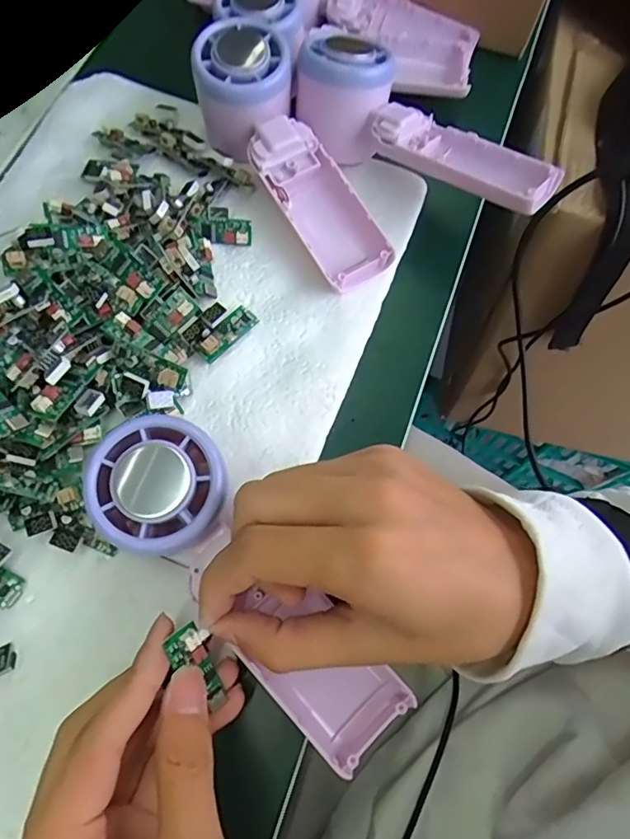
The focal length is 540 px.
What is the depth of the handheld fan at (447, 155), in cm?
31.7
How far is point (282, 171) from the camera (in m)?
0.30
